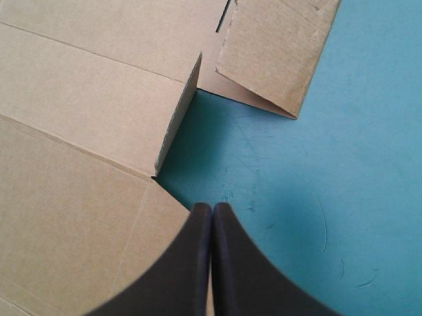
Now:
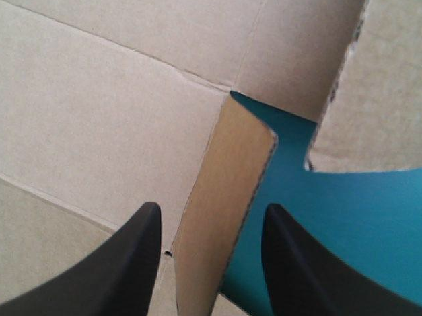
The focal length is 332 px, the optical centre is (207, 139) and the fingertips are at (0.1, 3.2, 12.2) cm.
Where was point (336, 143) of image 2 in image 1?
[228, 65]
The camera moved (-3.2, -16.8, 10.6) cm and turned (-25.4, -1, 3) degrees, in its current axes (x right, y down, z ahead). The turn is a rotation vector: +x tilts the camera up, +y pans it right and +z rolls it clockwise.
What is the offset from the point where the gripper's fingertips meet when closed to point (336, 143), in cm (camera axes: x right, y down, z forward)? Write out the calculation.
Same point in image 1: (228, 65)
Lens distortion: small
With the camera's turn undone = (228, 65) rotated by (25.4, 1, -3) degrees = (230, -122)
Disparity in y = -122 - 143 = -265 px
Pixels from centre = -122 - 139 = -261 px
Depth = (focal length * move down - pixels from centre * move ahead) / disparity = (332 * (-16.8) - (-261) * 10.6) / (-265) = (-5577.6 - (-2766.6)) / (-265) = -2811 / (-265) = 10.6 cm
Right of the camera = (x - centre x) * depth / focal length = (336 - 207) * 10.6 / 332 = 4.1 cm
Down from the camera = (y - centre y) * depth / focal length = (143 - 139) * 10.6 / 332 = 0.1 cm
Offset = (right, down, depth) - fingertips = (4.1, 0.1, 10.6) - (0.1, 3.2, 12.2) = (4.0, -3.1, -1.6) cm
Between the fingers? no
